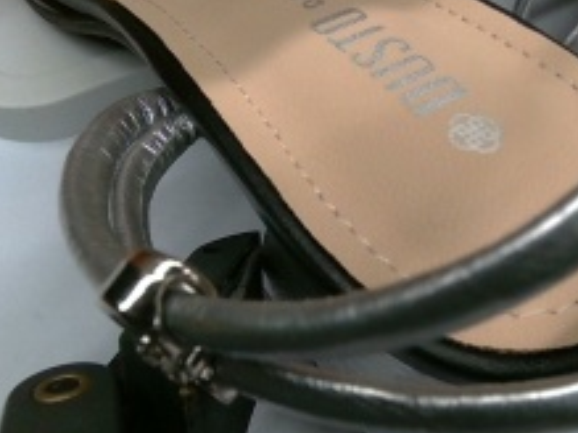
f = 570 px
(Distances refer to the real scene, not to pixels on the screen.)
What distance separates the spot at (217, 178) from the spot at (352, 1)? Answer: 2.5 inches
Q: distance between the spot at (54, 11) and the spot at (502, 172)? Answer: 4.8 inches
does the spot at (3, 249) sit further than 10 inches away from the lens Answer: No
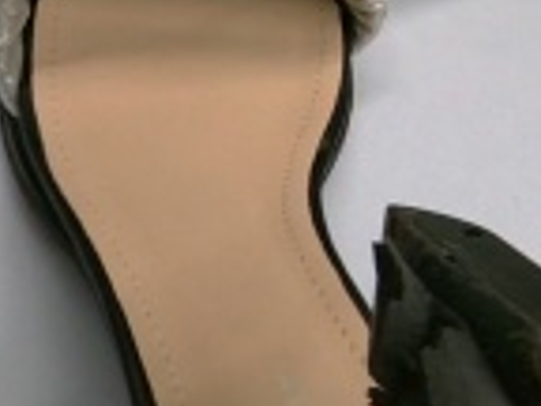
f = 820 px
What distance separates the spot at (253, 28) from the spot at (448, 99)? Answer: 2.5 inches
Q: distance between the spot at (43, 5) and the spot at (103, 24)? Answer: 0.6 inches
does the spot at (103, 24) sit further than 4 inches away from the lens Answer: Yes
